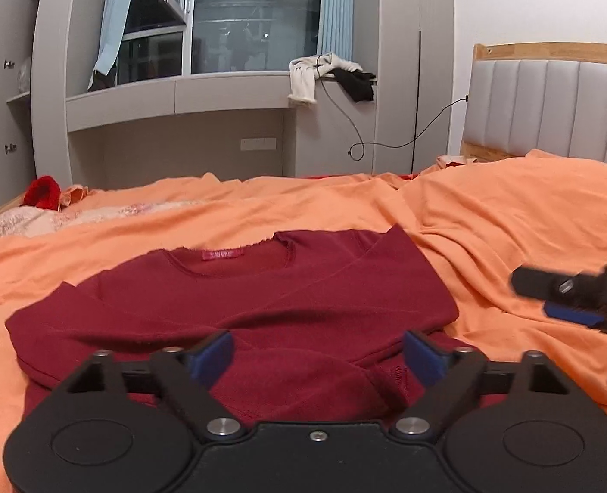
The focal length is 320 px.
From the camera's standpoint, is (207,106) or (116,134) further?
(116,134)

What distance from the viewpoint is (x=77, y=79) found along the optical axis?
141.9cm

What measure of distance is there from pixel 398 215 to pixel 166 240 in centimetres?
38.2

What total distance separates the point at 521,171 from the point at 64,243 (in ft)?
2.725

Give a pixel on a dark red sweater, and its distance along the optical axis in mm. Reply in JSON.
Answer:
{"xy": [250, 299], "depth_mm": 314}

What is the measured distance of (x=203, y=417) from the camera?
6.5cm

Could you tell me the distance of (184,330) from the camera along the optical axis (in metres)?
0.258

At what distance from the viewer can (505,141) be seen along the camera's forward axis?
1.112 metres

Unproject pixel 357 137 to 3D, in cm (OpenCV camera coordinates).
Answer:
(30.6, -63.0, 177.6)

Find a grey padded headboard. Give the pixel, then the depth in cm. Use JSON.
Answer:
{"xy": [574, 110], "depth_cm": 74.2}

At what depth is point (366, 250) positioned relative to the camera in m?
0.396

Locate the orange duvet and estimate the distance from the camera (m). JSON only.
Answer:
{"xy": [530, 226], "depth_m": 0.426}

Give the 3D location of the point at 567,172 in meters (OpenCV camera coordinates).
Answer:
(0.488, -0.146, 0.442)

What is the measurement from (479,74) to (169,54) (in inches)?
82.78

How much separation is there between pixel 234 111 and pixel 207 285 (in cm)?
202.7

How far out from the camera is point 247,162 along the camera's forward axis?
221.6cm

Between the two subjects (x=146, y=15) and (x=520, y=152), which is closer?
(x=520, y=152)

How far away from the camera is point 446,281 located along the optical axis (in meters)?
0.376

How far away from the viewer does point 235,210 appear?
0.564 metres
